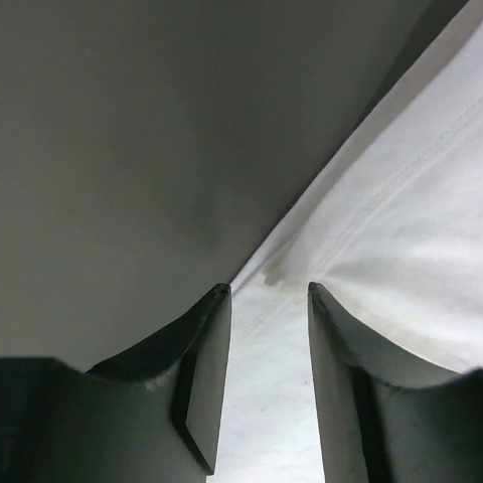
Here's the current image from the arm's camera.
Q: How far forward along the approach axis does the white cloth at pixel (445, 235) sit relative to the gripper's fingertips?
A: Approx. 26 millimetres.
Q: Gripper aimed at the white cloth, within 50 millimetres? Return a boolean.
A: false
